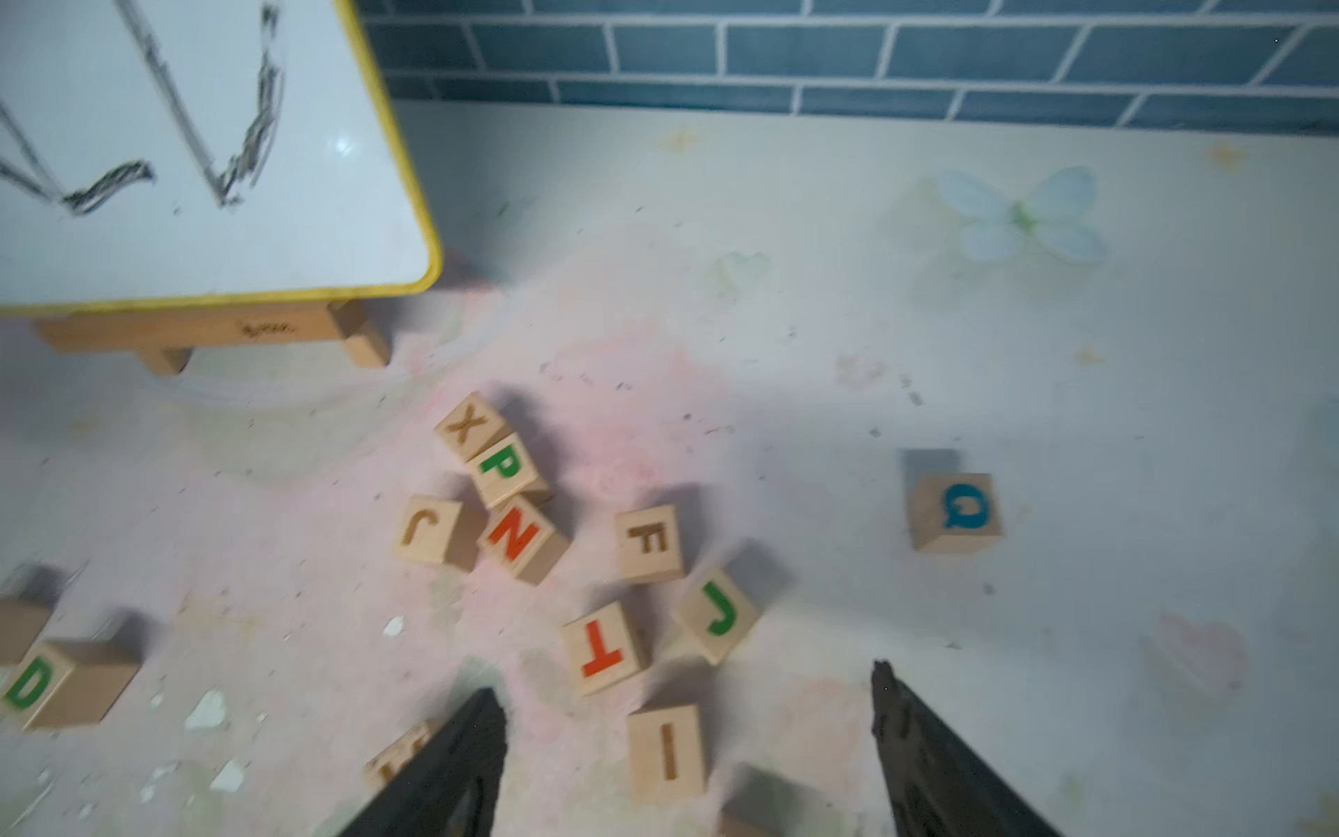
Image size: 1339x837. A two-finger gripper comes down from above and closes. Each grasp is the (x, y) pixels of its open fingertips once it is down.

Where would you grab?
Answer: [[605, 557], [702, 546]]

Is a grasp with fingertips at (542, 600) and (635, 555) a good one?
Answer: No

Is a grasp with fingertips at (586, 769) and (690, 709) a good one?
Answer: No

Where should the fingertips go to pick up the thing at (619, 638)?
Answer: [[561, 674], [660, 625]]

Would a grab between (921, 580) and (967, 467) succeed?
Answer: Yes

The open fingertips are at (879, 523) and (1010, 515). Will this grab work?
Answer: Yes

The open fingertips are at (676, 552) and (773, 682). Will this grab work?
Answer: No

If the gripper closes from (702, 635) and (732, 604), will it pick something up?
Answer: No

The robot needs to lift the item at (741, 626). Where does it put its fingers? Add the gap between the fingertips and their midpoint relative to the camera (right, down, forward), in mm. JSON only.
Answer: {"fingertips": [[679, 662], [752, 579]], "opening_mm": 51, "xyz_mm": [20, 86, 232]}

